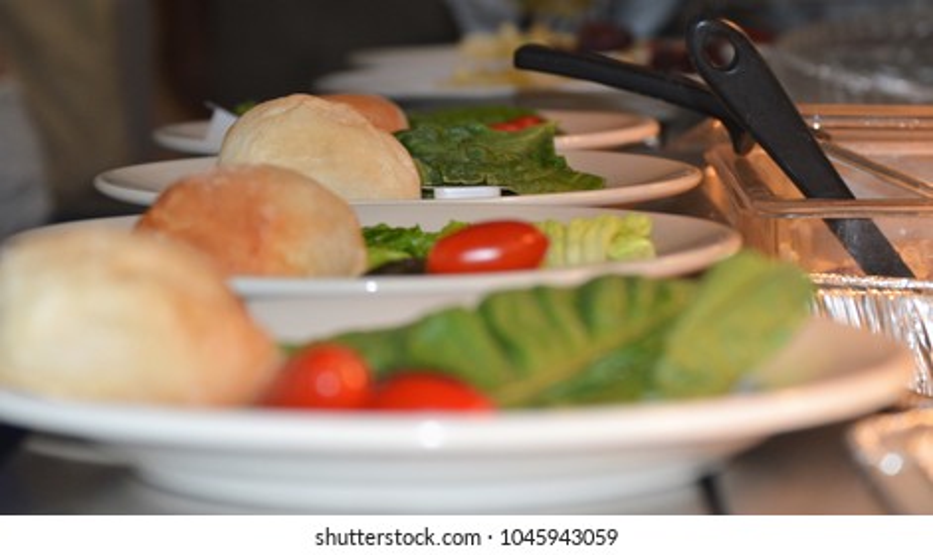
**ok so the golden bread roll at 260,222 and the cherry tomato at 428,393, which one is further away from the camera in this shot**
The golden bread roll is deeper.

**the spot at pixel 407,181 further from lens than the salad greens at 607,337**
Yep.

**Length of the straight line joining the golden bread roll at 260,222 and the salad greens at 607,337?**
Roughly 16.3 cm.

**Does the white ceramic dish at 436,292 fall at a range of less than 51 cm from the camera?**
Nope.

